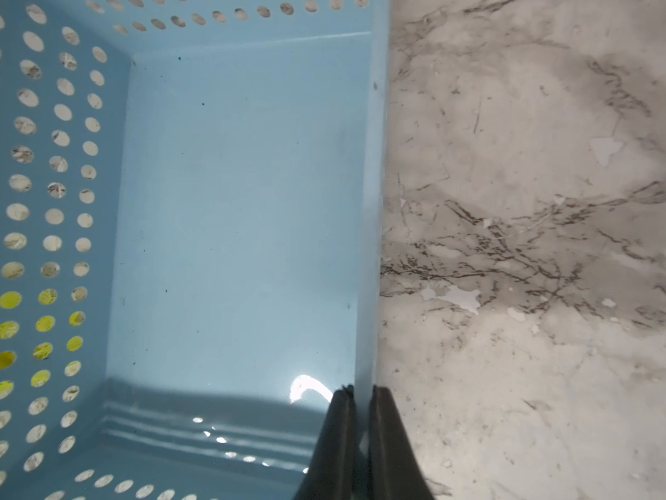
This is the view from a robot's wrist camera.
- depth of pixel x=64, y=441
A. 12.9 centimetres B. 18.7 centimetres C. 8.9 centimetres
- B
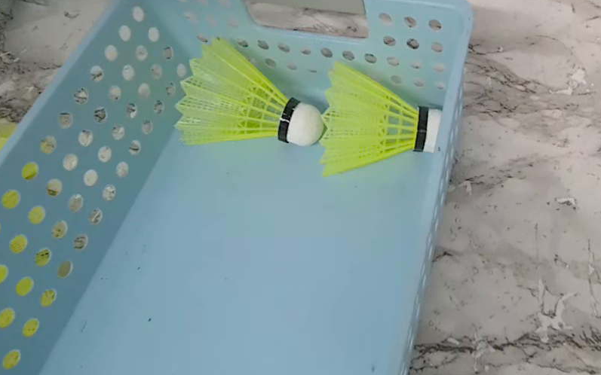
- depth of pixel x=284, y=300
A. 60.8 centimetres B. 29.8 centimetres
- B
